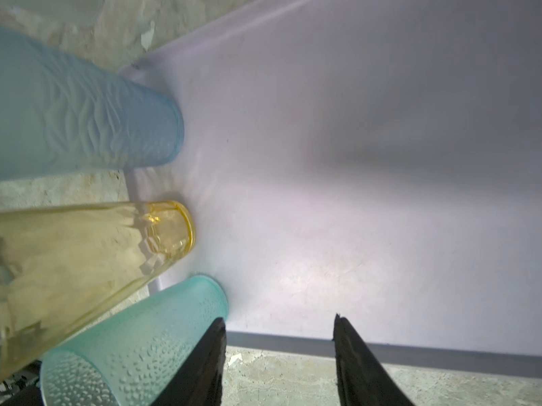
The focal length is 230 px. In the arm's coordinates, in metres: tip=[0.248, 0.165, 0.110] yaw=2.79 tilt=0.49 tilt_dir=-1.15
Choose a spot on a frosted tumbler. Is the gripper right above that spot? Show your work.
Frosted tumbler: pixel (40, 114)
Where the gripper would land: (318, 249)
Error right in the picture ≈ -0.123 m
Error up in the picture ≈ 0.087 m
Picture right, in the arm's axes = (cos(yaw), sin(yaw)) = (cos(2.79), sin(2.79)) = (-0.939, 0.344)
Picture up, in the arm's axes = (-sin(yaw), cos(yaw)) = (-0.344, -0.939)
Move = error right * picture right + error up * picture up = -0.123 * (-0.939, 0.344) + 0.087 * (-0.344, -0.939) = (0.086, -0.124) m
Goal = tip + move = (0.248, 0.165) + (0.086, -0.124) = (0.334, 0.041) m
Distance to move = sqrt(0.086^2 + (-0.124)^2) = 0.151 m
Lined up (within 0.02 m)? 0.151 >= 0.02, so no
